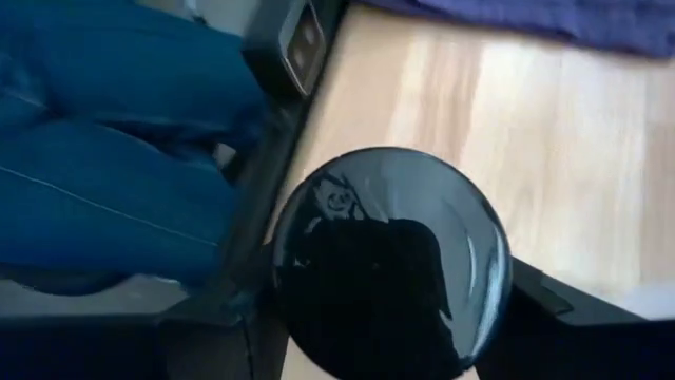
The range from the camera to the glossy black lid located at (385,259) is 0.07m.
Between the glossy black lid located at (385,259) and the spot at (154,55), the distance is 0.49m.
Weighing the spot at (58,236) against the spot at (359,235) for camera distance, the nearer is the spot at (359,235).
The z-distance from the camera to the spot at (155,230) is 0.43m.
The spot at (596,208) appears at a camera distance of 0.18m.
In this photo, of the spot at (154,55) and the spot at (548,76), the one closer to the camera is the spot at (548,76).
